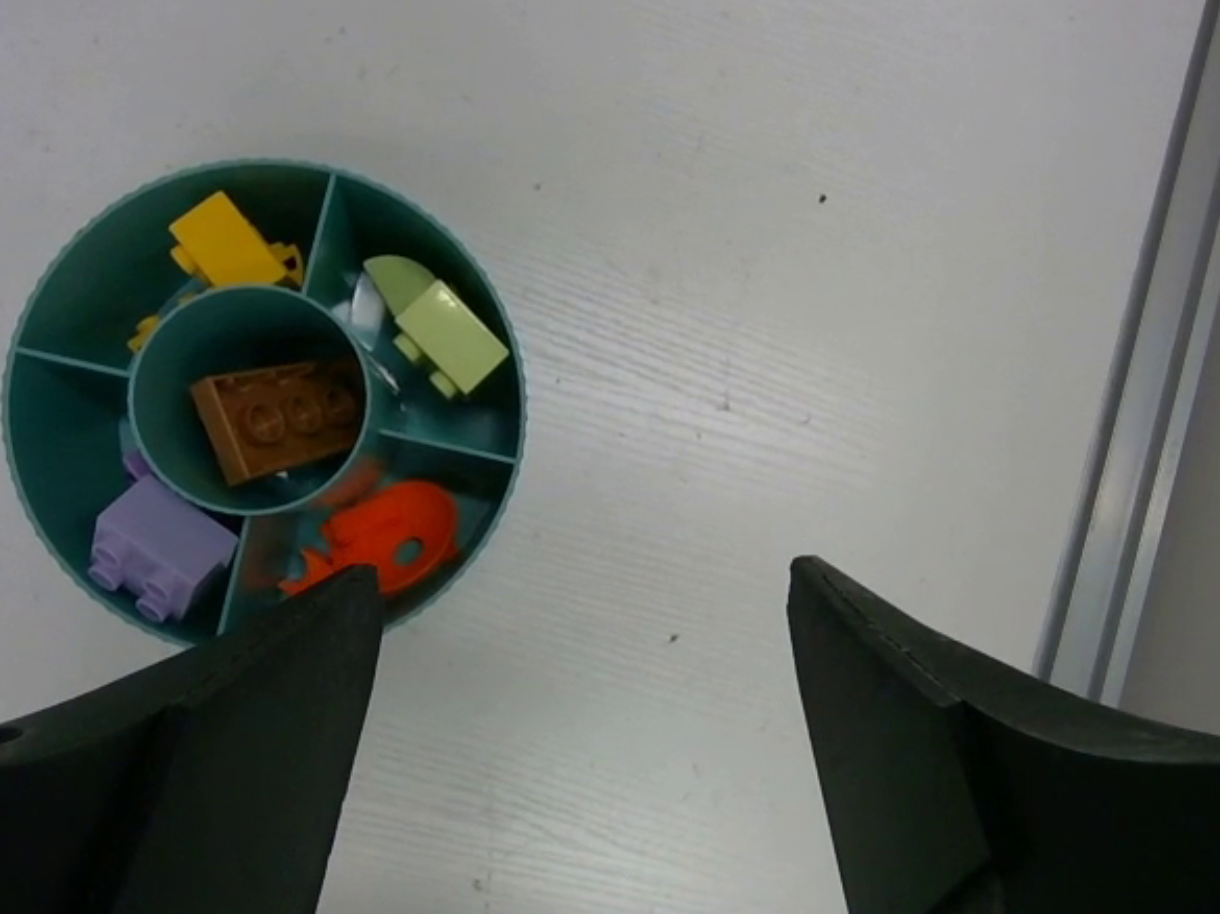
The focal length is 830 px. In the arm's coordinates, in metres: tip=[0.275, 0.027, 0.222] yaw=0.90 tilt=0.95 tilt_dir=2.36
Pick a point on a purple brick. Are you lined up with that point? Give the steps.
Purple brick: pixel (157, 547)
Spot straight below the gripper: (528, 551)
Error right in the image ≈ -0.107 m
Error up in the image ≈ 0.006 m
Image right, in the arm's axes = (cos(yaw), sin(yaw)) = (cos(0.90), sin(0.90)) = (0.622, 0.783)
Image up, in the arm's axes = (-sin(yaw), cos(yaw)) = (-0.783, 0.622)
Move = error right * image right + error up * image up = -0.107 * (0.622, 0.783) + 0.006 * (-0.783, 0.622) = (-0.071, -0.080) m
Goal = tip + move = (0.275, 0.027) + (-0.071, -0.080) = (0.204, -0.053) m
Distance to move = sqrt((-0.071)^2 + (-0.080)^2) = 0.107 m
Lined up (within 0.02 m)? 0.107 >= 0.02, so no
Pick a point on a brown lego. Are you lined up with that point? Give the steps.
Brown lego: pixel (282, 418)
Spot straight below the gripper: (528, 551)
Error right in the image ≈ -0.080 m
Error up in the image ≈ 0.044 m
Image right, in the arm's axes = (cos(yaw), sin(yaw)) = (cos(0.90), sin(0.90)) = (0.622, 0.783)
Image up, in the arm's axes = (-sin(yaw), cos(yaw)) = (-0.783, 0.622)
Move = error right * image right + error up * image up = -0.080 * (0.622, 0.783) + 0.044 * (-0.783, 0.622) = (-0.084, -0.035) m
Goal = tip + move = (0.275, 0.027) + (-0.084, -0.035) = (0.191, -0.008) m
Distance to move = sqrt((-0.084)^2 + (-0.035)^2) = 0.091 m
Lined up (within 0.02 m)? 0.091 >= 0.02, so no
